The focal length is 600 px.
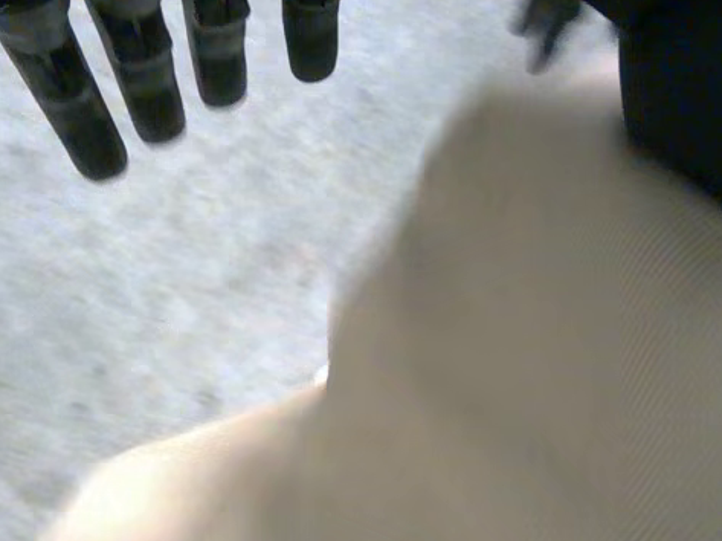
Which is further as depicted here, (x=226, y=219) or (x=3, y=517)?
(x=226, y=219)

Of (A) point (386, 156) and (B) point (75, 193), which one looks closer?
(B) point (75, 193)

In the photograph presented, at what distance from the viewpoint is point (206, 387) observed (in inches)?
26.14

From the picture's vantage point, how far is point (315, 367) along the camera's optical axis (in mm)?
761

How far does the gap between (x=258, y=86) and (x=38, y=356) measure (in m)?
0.46

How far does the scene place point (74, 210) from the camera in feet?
2.04

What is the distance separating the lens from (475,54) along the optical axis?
45.56 inches

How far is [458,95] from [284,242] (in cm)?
49.9

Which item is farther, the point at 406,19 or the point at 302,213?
the point at 406,19

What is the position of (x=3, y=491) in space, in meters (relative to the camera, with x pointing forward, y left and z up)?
(0.517, 0.326, -0.201)

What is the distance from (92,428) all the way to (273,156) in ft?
1.36

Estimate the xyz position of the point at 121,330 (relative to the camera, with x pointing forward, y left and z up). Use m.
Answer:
(0.621, 0.255, -0.064)

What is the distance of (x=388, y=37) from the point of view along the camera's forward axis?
3.324ft

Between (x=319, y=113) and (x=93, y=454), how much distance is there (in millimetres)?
549

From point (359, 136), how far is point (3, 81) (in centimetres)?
47.7

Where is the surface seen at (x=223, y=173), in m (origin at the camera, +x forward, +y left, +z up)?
(0.749, 0.173, 0.122)

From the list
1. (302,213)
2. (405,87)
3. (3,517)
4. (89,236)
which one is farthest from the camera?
(405,87)

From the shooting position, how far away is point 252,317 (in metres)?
0.72

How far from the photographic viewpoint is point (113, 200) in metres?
0.65

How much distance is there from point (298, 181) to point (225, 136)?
0.378 ft

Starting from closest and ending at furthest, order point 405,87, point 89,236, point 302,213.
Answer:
point 89,236 → point 302,213 → point 405,87

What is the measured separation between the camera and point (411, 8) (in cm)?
107.1

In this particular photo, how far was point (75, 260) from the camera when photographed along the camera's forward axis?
0.61m
